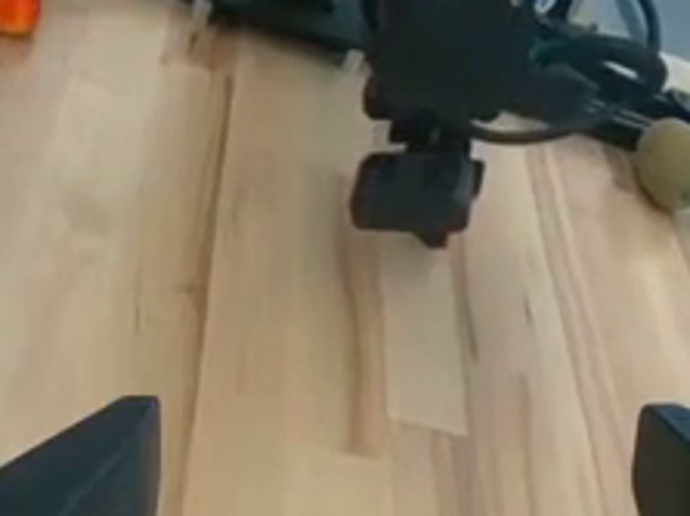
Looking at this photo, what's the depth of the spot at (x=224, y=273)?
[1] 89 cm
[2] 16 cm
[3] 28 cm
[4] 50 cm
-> 4
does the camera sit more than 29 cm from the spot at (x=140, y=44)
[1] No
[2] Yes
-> 2
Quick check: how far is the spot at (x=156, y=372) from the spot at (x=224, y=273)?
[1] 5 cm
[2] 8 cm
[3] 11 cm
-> 2
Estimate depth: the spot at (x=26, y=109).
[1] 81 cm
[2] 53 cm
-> 2
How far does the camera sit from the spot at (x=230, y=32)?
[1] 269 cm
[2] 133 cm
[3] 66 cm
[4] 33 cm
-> 3
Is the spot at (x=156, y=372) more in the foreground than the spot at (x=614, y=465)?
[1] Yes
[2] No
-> 1
